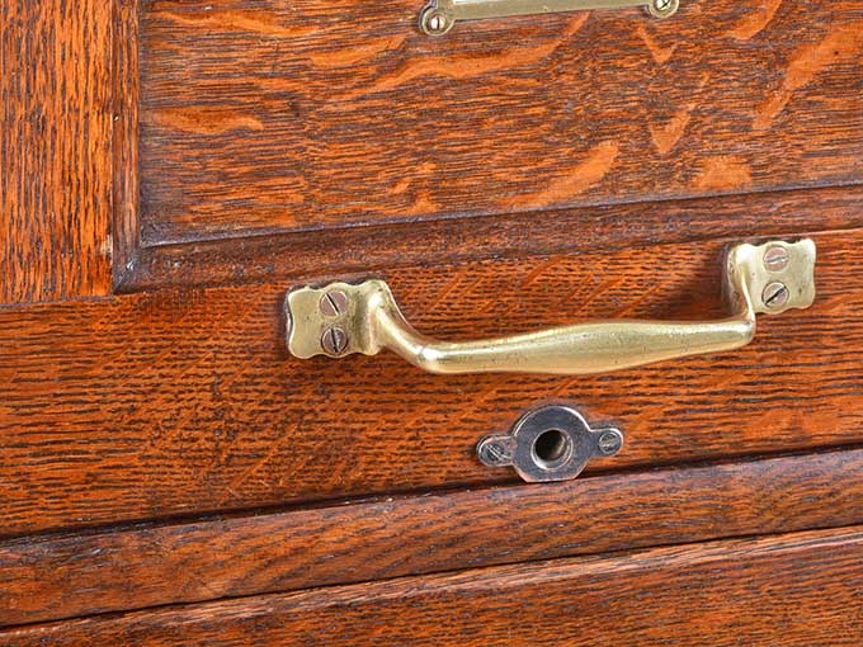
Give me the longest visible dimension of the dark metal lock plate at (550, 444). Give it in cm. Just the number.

4.5

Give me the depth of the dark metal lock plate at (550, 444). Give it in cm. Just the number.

100.2

